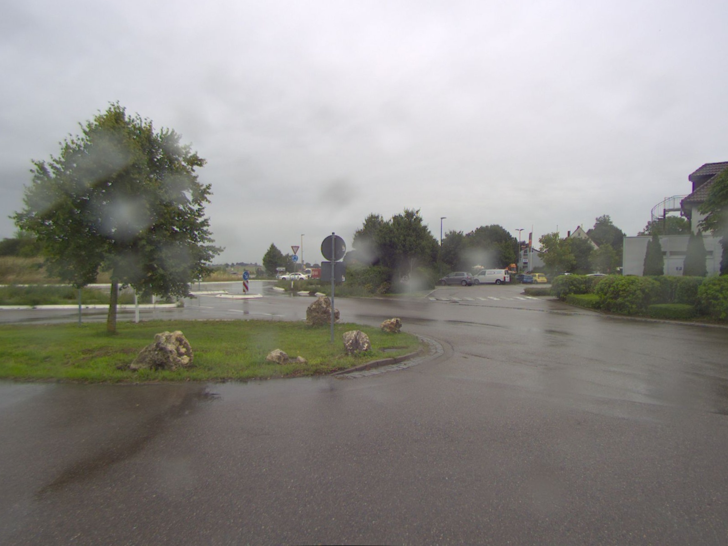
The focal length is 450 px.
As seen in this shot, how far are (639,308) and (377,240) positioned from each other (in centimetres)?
1840

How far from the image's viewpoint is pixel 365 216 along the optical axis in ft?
137

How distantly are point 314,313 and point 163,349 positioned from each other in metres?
7.70

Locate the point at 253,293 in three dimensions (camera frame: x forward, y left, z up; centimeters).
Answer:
(3028, 755, -131)

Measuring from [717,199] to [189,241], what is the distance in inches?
871

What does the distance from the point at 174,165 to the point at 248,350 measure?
5866 millimetres

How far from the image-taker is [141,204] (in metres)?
10.4

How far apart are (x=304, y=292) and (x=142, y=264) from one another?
24.8m

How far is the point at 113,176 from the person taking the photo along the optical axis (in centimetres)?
1035

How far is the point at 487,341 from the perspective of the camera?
35.0ft

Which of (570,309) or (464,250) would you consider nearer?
(570,309)

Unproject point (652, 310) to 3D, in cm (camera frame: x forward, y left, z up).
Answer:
(1918, -1203, -152)

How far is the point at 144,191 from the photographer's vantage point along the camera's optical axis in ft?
35.2

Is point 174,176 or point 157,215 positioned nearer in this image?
point 157,215

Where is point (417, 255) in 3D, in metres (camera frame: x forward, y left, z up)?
(34.74, -4.07, 1.28)

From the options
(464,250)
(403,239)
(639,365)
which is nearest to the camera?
(639,365)

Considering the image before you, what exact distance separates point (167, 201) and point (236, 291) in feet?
62.0

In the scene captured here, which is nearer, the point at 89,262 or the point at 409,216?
the point at 89,262

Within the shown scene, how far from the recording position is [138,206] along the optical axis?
1040 cm

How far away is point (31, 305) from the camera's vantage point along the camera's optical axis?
21629 mm

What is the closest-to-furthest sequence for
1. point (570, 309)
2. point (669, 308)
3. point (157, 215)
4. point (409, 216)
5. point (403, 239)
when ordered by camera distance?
1. point (157, 215)
2. point (669, 308)
3. point (570, 309)
4. point (403, 239)
5. point (409, 216)

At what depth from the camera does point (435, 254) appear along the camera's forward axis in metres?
57.0

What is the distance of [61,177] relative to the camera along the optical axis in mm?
10241
